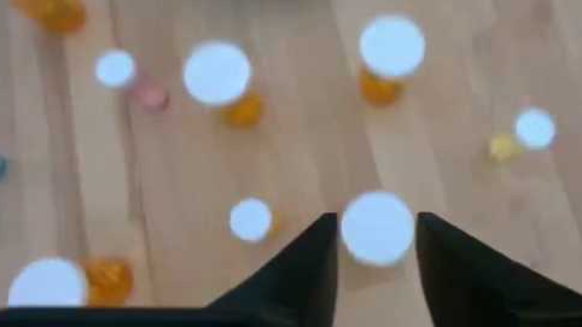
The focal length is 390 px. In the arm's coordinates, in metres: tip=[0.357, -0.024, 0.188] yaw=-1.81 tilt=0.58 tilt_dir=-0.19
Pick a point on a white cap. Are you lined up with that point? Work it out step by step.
White cap: at (378, 220)
Going straight down, the gripper lands at: (363, 237)
Error right in the picture ≈ 0.010 m
Error up in the picture ≈ 0.011 m
Picture right, in the arm's axes = (cos(yaw), sin(yaw)) = (cos(-1.81), sin(-1.81)) = (-0.237, -0.972)
Picture up, in the arm's axes = (-sin(yaw), cos(yaw)) = (0.972, -0.237)
Move = error right × picture right + error up × picture up = 0.010 × (-0.237, -0.972) + 0.011 × (0.972, -0.237) = (0.008, -0.012) m
Target = tip + move = (0.357, -0.024) + (0.008, -0.012) = (0.365, -0.036) m
Length of the move = √(0.008² + (-0.012)²) = 0.014 m
Lined up (within 0.02 m)? 0.014 < 0.02, so yes
